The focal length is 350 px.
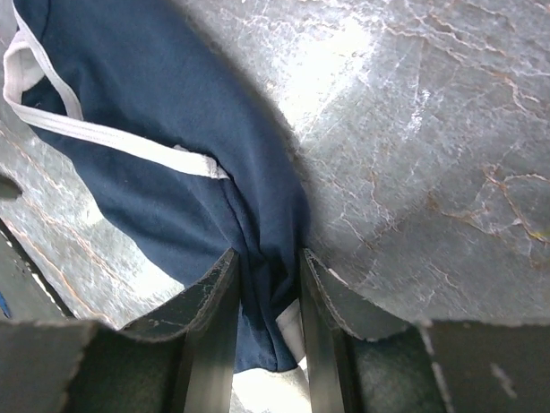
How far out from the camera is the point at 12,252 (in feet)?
0.85

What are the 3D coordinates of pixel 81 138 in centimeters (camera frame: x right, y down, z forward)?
(-9.6, -3.4, 17.3)

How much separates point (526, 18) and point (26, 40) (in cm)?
21.2

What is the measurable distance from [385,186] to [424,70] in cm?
4.1

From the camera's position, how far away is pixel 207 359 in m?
0.06

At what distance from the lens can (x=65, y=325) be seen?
34 millimetres

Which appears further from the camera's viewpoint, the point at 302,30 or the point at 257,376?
the point at 257,376

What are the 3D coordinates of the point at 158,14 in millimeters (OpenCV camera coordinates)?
(-48, -79, 143)

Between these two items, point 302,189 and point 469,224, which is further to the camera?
point 302,189

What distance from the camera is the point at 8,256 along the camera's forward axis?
10.42 inches

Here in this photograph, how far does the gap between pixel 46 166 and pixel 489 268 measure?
9.52 inches

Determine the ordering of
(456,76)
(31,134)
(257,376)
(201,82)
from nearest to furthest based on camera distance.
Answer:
(456,76), (201,82), (257,376), (31,134)

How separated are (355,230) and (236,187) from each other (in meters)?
0.05

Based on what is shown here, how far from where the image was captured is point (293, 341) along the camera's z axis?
0.15m

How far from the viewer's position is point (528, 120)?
0.348 ft

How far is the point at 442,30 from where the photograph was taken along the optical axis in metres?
0.11

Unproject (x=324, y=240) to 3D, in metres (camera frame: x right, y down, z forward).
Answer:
(0.021, 0.014, 0.147)

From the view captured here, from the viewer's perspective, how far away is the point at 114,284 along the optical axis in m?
0.22

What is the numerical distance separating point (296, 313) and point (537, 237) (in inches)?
3.59

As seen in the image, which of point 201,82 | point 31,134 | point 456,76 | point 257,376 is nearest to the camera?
point 456,76

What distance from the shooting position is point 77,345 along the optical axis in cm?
3.2

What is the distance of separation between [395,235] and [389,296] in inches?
1.03

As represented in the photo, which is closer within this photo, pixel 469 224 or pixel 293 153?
pixel 469 224
